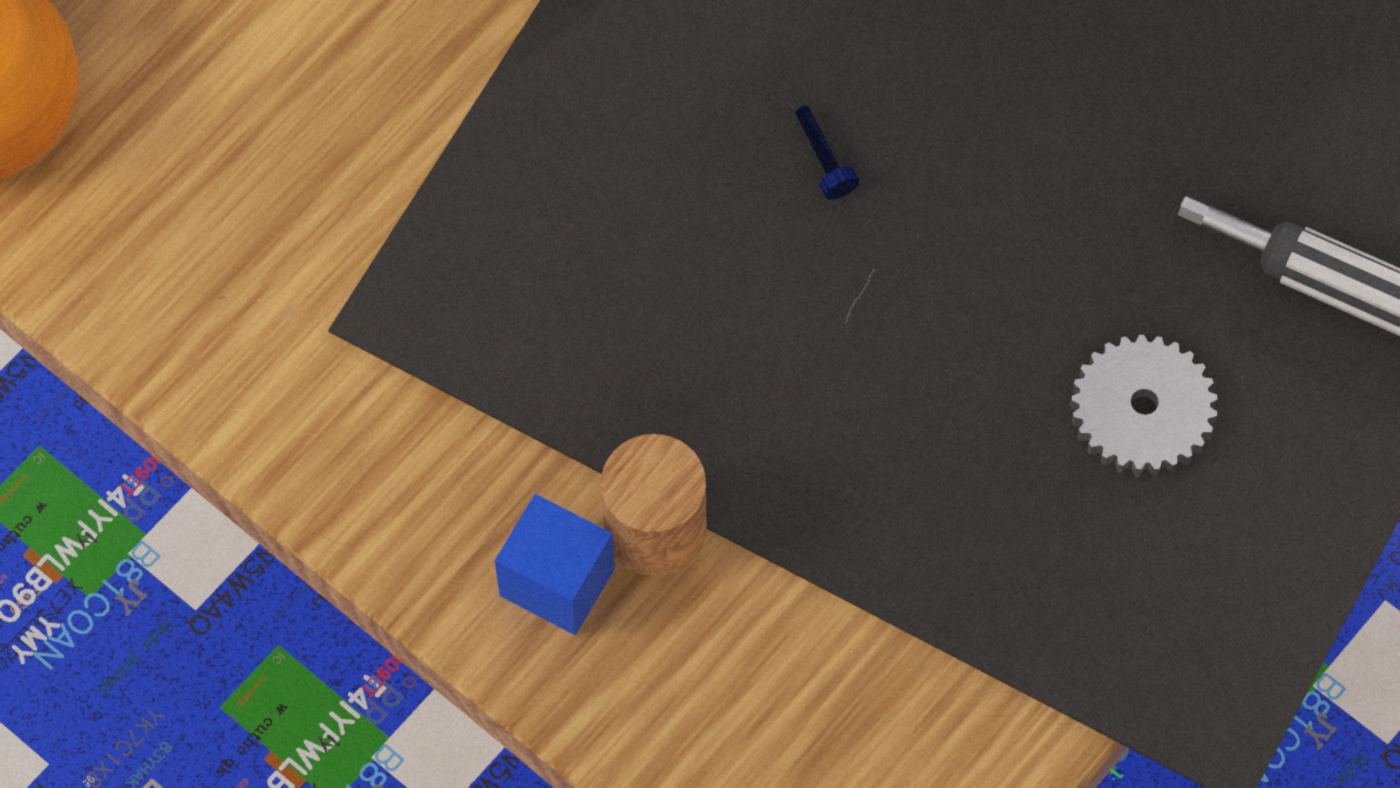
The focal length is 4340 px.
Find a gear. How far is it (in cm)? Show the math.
Location: (1135, 430)
Opposite edges: (1070, 406), (1214, 406)
Span in the image = 1214 - 1070 = 144 px
True span: about 5.3 cm
Distance from the camera = focal length * true span / span in the image = 4340 * 5.3 / 144 = 159.7 cm
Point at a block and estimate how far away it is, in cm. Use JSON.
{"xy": [555, 564], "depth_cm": 153.7}
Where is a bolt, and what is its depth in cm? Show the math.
Location: (835, 175)
Opposite edges: (801, 106), (845, 195)
Span in the image = sqrt((845 - 801)^2 + (195 - 106)^2) = 99 px
True span: about 3.9 cm
Distance from the camera = focal length * true span / span in the image = 4340 * 3.9 / 99 = 171.0 cm
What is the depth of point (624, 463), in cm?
154.0
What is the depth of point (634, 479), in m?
1.54
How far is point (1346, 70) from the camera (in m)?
1.65
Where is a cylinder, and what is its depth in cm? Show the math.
Location: (654, 504)
Opposite edges: (603, 505), (705, 505)
Span in the image = 705 - 603 = 102 px
True span: about 3.6 cm
Distance from the camera = focal length * true span / span in the image = 4340 * 3.6 / 102 = 153.2 cm
